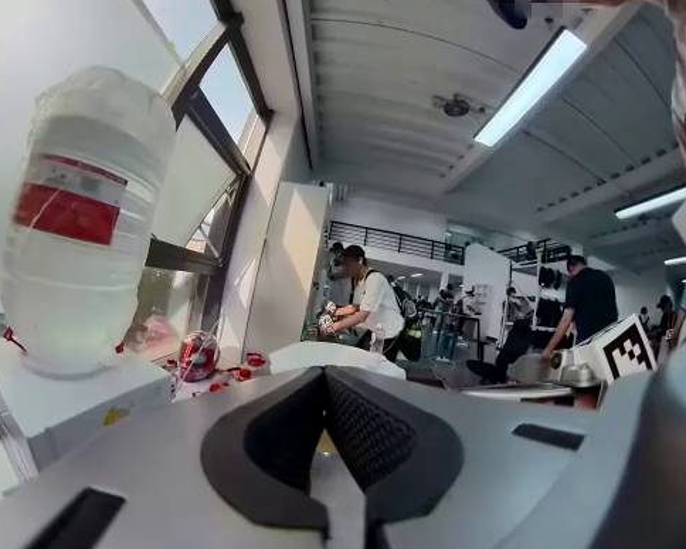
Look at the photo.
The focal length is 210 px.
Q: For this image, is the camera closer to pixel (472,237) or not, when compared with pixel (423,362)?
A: Nope.
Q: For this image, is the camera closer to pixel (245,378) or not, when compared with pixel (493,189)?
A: Yep.
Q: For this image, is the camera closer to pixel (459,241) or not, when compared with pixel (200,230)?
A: Nope.
